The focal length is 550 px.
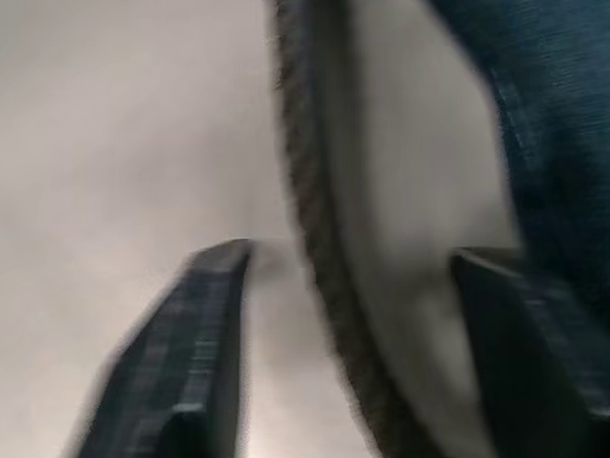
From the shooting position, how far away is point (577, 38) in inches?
3.86

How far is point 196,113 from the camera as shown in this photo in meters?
0.11

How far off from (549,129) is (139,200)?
82mm

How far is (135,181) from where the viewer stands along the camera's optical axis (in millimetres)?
112

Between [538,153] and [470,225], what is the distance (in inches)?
0.70

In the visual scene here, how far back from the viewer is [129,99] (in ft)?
0.37

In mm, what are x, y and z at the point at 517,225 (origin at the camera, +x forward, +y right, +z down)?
(98, 39, -1)

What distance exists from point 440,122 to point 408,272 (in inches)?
1.20

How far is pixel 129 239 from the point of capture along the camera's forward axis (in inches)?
4.44

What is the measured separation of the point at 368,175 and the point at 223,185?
3.0 cm

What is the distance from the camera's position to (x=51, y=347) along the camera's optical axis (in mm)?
116

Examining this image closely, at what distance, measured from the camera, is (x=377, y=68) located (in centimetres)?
10.1

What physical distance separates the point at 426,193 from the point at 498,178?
0.01m

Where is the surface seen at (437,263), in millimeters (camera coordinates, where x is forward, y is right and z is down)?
(102, 25, 6)

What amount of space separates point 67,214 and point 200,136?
0.03m

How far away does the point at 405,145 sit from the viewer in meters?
0.10

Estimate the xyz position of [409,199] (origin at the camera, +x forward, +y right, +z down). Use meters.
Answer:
(0.104, 0.020, -0.006)

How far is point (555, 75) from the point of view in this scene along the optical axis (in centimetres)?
10.0
